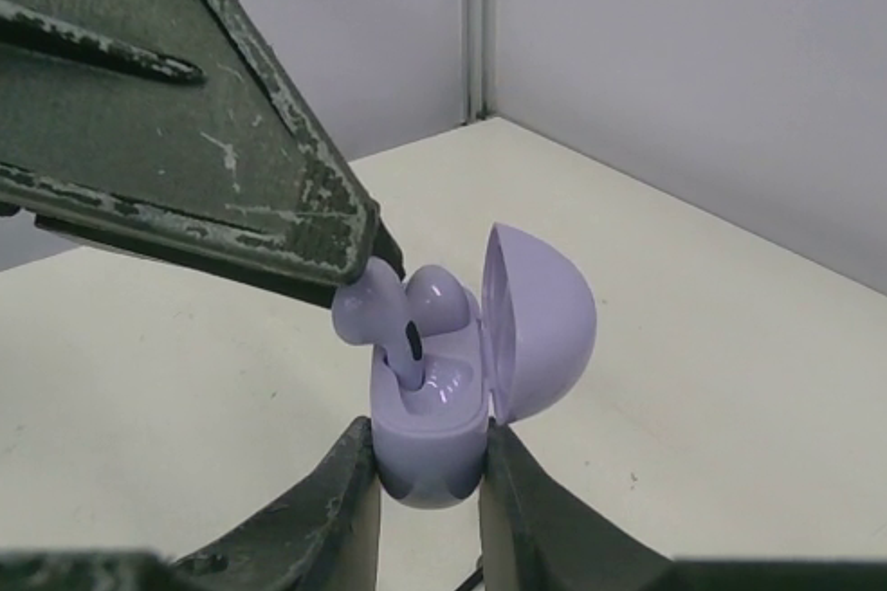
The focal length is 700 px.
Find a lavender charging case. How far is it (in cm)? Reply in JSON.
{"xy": [521, 354], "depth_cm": 10.7}
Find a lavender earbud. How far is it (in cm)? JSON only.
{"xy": [438, 300], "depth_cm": 12.8}
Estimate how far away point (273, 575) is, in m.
0.071
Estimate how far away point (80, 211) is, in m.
0.099
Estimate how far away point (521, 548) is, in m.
0.083
